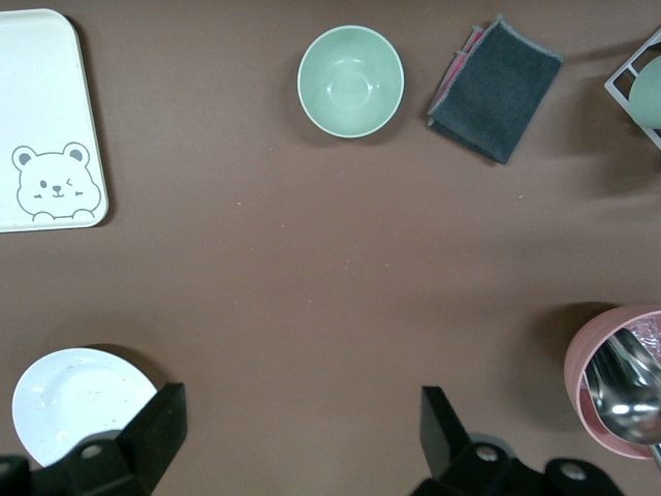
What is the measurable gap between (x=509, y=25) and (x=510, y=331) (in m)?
0.40

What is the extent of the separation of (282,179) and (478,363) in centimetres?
38.1

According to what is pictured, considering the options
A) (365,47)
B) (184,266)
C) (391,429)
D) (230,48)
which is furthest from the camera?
(391,429)

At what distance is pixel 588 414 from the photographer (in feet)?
1.66

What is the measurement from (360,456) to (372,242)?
1.103ft

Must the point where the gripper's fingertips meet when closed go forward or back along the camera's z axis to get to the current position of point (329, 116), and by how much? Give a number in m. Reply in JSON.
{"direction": "forward", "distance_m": 0.327}

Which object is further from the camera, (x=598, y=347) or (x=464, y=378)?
(x=464, y=378)

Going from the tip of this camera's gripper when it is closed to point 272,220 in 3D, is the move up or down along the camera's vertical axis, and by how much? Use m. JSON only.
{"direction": "up", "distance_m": 0.099}

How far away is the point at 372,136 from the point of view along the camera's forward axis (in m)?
0.51

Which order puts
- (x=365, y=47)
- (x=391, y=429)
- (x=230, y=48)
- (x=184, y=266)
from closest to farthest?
(x=365, y=47) → (x=230, y=48) → (x=184, y=266) → (x=391, y=429)

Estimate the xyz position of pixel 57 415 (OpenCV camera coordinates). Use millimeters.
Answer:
(-416, 251, 597)

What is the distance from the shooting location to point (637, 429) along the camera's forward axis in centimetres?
49.9

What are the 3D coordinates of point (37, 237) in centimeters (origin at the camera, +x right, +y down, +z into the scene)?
(-41.3, -1.7, 55.3)

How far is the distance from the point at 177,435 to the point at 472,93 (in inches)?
18.95

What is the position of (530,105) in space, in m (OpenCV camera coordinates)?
(0.243, -0.177, 0.489)

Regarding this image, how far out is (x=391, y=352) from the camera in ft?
1.89

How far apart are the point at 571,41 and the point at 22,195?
73.8cm

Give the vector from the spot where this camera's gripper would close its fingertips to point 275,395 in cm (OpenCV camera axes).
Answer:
(-7.6, 15.7, 43.1)

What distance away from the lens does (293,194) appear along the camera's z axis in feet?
1.75

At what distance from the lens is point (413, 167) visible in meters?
0.52

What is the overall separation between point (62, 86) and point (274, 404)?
1.705 ft

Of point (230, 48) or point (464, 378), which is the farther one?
point (464, 378)

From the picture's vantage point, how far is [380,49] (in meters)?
0.45

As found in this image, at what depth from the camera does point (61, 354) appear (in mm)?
556

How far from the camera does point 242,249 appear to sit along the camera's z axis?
0.55m

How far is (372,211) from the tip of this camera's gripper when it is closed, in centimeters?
39.2
